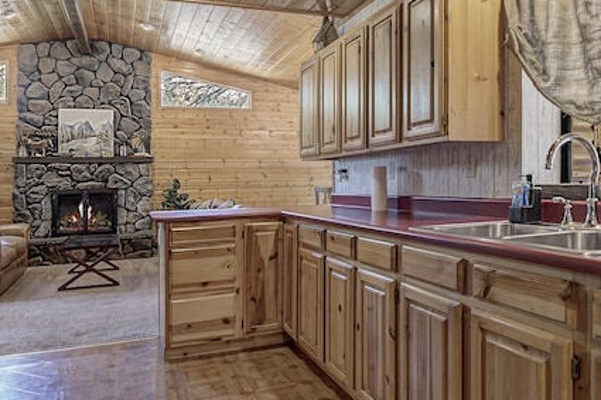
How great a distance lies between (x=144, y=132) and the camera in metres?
7.21

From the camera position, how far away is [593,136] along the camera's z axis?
2.10m

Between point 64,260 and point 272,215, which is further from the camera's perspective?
point 64,260

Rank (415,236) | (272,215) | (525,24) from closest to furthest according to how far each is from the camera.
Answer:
1. (415,236)
2. (525,24)
3. (272,215)

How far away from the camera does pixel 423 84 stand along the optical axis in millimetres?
2367

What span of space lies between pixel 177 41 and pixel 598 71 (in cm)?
584

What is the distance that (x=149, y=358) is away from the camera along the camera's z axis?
2930mm

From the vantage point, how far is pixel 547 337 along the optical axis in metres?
1.27

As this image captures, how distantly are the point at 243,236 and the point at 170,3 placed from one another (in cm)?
338

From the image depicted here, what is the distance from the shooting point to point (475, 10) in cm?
226

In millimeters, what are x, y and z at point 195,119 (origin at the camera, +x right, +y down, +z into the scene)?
(-1748, -1340, 7511)

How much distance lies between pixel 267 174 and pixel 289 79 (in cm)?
163

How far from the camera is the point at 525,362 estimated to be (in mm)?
1337

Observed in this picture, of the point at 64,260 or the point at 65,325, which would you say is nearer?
the point at 65,325

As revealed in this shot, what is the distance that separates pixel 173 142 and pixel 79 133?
1.42 metres

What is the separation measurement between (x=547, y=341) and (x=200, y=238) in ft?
6.94

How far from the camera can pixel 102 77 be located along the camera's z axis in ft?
23.1

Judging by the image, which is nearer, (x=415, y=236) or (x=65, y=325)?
(x=415, y=236)

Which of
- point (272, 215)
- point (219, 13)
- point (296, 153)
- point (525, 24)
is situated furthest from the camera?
point (296, 153)

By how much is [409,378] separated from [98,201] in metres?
6.28

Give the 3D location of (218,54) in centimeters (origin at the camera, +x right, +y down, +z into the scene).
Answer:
(-124, -219, 681)

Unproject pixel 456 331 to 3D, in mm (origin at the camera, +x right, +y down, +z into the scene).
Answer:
(513, 436, 1578)

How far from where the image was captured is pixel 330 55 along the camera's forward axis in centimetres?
332
